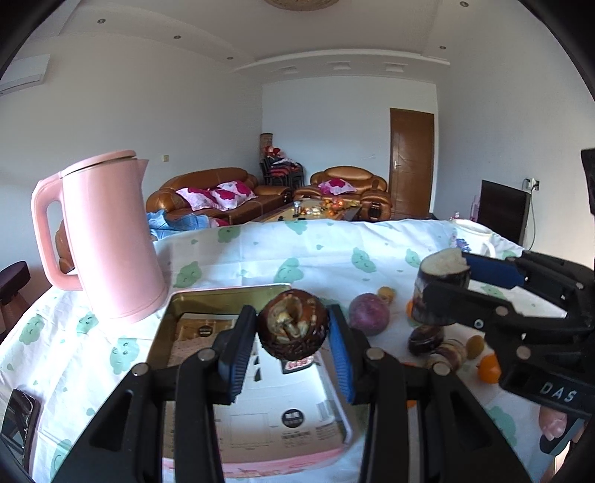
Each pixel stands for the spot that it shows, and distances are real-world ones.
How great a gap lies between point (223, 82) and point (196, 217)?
3028mm

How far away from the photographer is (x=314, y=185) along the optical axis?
372.5cm

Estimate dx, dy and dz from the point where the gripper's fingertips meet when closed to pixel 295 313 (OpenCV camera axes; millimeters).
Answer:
(2, -7, -26)

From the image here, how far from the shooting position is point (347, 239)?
43.7cm

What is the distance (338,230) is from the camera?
0.442 m

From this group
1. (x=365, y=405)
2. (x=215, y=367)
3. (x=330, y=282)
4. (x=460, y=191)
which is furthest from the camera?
(x=460, y=191)

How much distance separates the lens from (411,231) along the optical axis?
0.457m

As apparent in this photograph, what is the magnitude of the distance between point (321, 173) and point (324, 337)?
404.6cm

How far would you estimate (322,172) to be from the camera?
3835 millimetres

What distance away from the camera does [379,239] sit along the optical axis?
44.2cm

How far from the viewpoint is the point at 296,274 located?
38.0 cm

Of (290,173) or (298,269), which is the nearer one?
(298,269)

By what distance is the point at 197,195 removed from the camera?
88.66 inches

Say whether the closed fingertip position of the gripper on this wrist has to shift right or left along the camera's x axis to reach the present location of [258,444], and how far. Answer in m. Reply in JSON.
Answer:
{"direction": "left", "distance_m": 0.025}

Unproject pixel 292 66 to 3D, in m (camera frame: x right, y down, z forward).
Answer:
(0.031, -3.381, 3.062)

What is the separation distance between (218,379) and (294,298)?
5.7 centimetres

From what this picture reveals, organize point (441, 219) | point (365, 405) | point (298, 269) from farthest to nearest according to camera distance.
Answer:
point (441, 219) → point (298, 269) → point (365, 405)

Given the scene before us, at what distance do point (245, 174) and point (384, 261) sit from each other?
3550mm

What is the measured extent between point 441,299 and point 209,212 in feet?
7.247

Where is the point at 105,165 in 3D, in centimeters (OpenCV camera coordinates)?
(-22.0, -10.5, 18.6)

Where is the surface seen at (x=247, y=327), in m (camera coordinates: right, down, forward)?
(-0.019, 0.033, 0.097)

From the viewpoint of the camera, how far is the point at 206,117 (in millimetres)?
2824

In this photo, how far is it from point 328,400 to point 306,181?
4462 millimetres

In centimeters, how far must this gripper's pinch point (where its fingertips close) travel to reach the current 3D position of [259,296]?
14.4

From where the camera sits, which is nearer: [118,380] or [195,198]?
[118,380]

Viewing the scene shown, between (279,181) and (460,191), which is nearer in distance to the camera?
(460,191)

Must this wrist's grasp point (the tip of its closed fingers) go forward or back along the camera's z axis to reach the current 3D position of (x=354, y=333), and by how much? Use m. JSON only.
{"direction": "back", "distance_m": 0.039}
